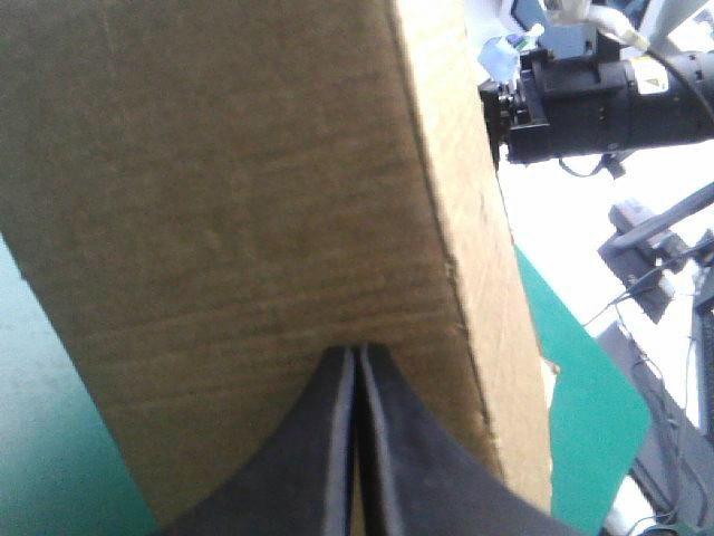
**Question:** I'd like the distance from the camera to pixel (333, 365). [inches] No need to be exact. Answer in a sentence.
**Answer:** Pixel (333, 365) is at a depth of 4 inches.

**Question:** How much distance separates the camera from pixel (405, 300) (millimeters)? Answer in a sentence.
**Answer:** Pixel (405, 300) sits 110 millimeters from the camera.

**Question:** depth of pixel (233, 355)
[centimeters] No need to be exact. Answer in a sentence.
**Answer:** In this image, the depth of pixel (233, 355) is roughly 12 centimeters.

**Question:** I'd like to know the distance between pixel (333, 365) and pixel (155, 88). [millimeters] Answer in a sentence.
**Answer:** The distance from pixel (333, 365) to pixel (155, 88) is 61 millimeters.

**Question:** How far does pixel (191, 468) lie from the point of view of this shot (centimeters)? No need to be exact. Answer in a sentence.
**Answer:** Pixel (191, 468) lies at roughly 13 centimeters from the camera.

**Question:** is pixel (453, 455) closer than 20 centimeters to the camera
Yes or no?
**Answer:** Yes

